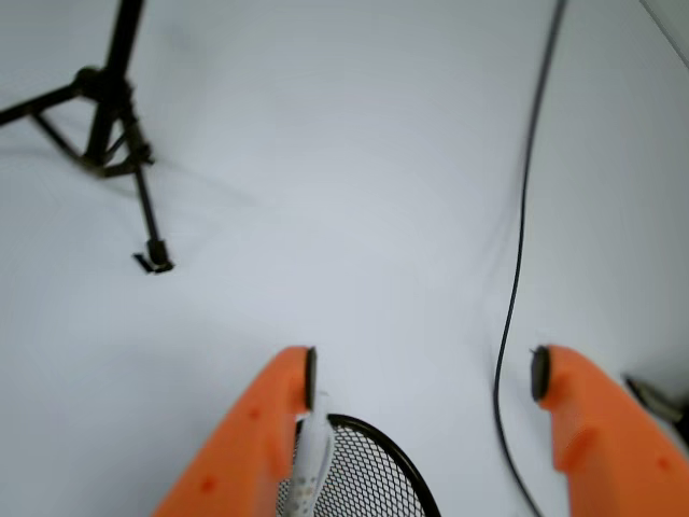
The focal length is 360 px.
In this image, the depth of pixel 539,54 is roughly 16.1 inches.
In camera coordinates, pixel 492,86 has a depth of 16.5 inches.
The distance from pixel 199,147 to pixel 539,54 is 15.3 inches.
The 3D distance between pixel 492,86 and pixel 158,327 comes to 16.4 inches.
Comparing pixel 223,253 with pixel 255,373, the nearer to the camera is pixel 255,373.
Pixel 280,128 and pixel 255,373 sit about 10.4 inches from each other.
